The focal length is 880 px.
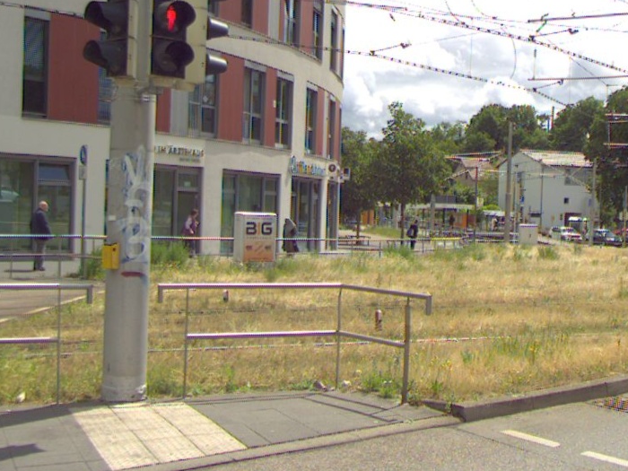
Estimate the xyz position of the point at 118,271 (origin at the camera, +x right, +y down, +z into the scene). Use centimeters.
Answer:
(-155, 28, 711)

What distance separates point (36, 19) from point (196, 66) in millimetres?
19998

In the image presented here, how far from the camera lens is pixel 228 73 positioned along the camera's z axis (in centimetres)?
3147

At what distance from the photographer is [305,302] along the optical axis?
13.9 m

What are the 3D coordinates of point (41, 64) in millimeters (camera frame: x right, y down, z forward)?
(-7684, -4656, 25175)

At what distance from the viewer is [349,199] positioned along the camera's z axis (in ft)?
198

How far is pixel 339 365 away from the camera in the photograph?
8.23m

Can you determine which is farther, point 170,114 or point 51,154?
point 170,114

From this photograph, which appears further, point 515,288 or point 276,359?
point 515,288

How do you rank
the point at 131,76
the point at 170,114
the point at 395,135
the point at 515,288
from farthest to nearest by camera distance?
the point at 395,135 → the point at 170,114 → the point at 515,288 → the point at 131,76

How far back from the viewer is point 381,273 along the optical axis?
62.3 ft

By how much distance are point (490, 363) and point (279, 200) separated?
2755 cm

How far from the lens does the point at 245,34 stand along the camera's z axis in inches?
1269

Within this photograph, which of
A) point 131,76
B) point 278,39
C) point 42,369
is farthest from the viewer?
point 278,39

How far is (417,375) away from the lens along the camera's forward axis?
7570mm

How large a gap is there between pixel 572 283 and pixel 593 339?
927cm

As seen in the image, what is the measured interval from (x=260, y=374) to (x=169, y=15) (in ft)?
11.1

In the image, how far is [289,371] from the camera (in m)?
8.03

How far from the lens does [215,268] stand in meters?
20.2

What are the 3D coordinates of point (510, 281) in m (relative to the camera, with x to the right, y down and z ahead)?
(4.25, 0.95, 19.07)

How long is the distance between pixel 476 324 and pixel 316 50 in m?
28.9

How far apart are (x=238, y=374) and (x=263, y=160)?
2628 cm

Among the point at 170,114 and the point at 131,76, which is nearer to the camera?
the point at 131,76
